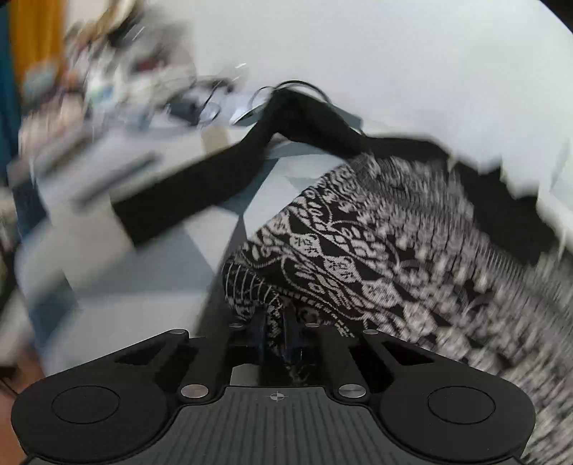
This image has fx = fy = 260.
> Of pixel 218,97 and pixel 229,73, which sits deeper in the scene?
pixel 229,73
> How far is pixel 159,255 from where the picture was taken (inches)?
8.1
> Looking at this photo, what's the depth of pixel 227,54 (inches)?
21.2
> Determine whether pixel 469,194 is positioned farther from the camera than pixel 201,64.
no
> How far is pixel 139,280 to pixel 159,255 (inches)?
1.1
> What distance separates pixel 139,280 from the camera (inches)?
7.5
